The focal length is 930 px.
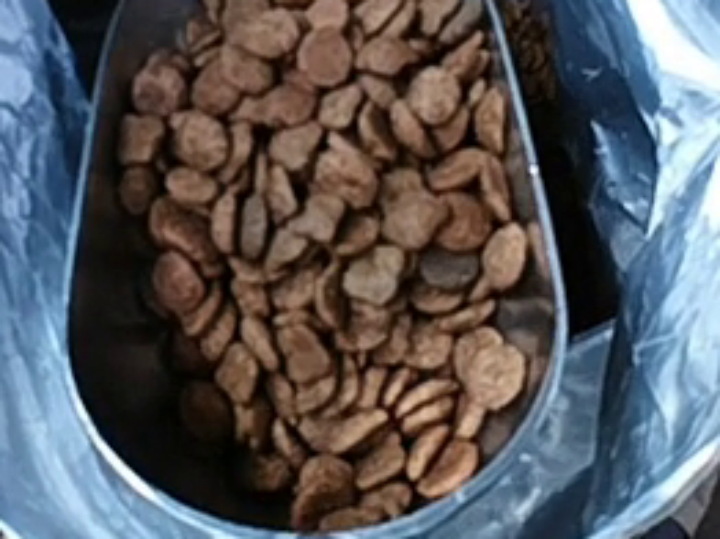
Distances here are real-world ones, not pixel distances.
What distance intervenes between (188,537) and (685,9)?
9.0 centimetres

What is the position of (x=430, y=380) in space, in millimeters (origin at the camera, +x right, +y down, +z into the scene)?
(9, 14, 117)

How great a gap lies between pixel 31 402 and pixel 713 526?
1.043ft

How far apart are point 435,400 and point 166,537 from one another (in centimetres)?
3.7

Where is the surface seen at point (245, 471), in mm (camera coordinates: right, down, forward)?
(-14, 26, 117)

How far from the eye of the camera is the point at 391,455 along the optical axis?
0.368 ft

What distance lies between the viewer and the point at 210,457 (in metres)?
0.119

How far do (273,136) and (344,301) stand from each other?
0.086 feet

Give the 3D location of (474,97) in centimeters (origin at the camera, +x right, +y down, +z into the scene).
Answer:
(1.6, -2.4, 12.9)

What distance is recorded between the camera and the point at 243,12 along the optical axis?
136mm

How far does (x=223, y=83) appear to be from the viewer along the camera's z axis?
0.431 feet

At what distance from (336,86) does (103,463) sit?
62 mm

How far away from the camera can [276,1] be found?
13.7cm

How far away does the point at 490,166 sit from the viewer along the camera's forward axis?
12.5cm

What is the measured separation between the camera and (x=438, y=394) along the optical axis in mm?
114

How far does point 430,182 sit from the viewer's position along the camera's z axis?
126 mm

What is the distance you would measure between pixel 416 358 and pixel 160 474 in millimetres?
35

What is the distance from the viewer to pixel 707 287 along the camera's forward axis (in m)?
0.105
